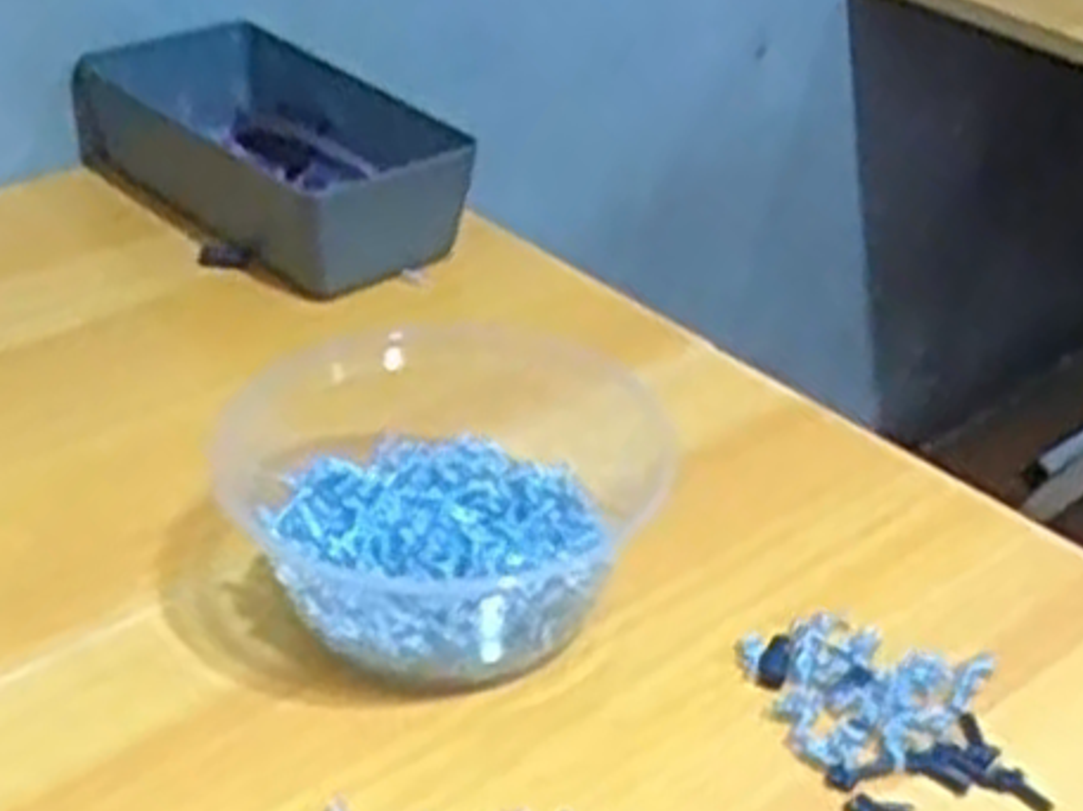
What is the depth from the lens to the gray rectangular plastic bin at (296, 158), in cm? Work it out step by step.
Opposite edges: (80, 57), (451, 249)
Physical span across the view ~ 18.5 cm
Span in the image = sqrt((451 - 80)**2 + (249 - 57)**2) = 418 px
Focal length ~ 1680 px
Depth = focal length * physical span / span in the image = 1680 * 18.5 / 418 = 74.4 cm
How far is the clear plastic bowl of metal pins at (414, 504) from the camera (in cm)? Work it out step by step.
Opposite edges: (210, 468), (675, 468)
Physical span across the view ~ 15.0 cm
Span in the image = 675 - 210 = 465 px
Depth = focal length * physical span / span in the image = 1680 * 15.0 / 465 = 54.2 cm
